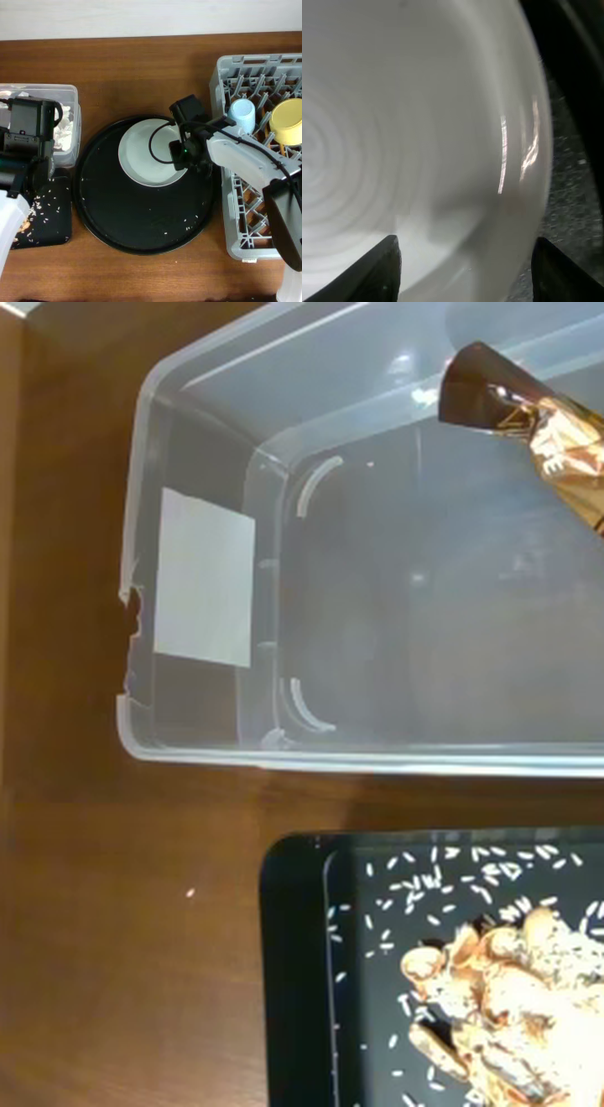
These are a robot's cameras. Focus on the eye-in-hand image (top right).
**Looking at the image, is the plate located at (321, 143) situated on the gripper's left or right? Tell me briefly.**
My answer: left.

**Along the approach direction, how far is the plate located at (321, 143) past the fingertips in cm? Tell me briefly.**
That'd be 2.5 centimeters.

